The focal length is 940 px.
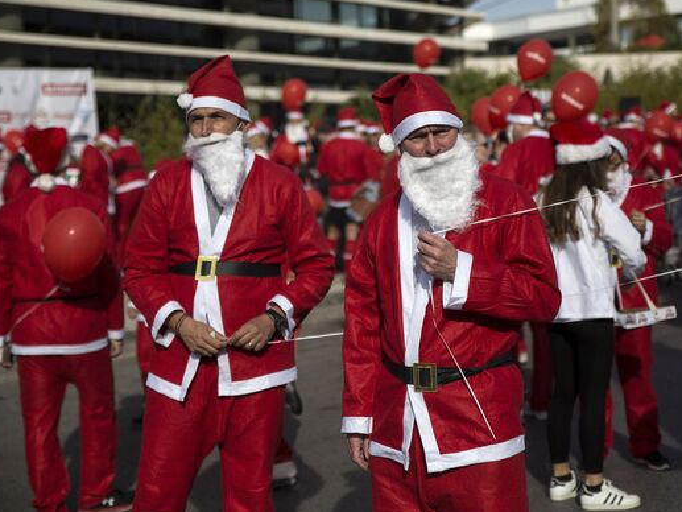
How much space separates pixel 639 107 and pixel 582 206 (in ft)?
41.3

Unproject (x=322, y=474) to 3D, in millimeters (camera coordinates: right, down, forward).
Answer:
(-117, 1379, 5953)

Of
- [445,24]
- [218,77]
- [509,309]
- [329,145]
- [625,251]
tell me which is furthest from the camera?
[445,24]

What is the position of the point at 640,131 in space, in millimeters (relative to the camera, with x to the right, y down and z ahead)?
(4321, -1799, 13628)

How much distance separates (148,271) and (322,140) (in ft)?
47.1

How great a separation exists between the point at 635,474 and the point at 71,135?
38.2 feet

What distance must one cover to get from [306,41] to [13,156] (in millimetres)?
49367

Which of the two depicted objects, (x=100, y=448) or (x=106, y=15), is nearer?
(x=100, y=448)

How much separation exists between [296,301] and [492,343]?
3.50 feet

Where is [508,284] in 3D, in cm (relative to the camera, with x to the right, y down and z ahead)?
(54, 9, 302)

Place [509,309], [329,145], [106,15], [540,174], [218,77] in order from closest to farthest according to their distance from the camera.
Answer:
[509,309] < [218,77] < [540,174] < [329,145] < [106,15]

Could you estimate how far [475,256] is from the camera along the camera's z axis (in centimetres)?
311

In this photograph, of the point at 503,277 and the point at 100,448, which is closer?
the point at 503,277

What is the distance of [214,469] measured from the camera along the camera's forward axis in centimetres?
617

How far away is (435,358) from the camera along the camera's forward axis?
3078 mm

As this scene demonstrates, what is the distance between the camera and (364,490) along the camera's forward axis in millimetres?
5682

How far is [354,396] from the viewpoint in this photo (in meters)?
3.27

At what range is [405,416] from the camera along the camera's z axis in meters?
3.11

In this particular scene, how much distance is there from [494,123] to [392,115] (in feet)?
22.0

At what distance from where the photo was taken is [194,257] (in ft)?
12.7

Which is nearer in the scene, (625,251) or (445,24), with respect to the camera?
(625,251)

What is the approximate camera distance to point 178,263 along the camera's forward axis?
3939 millimetres

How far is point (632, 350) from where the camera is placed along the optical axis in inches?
231
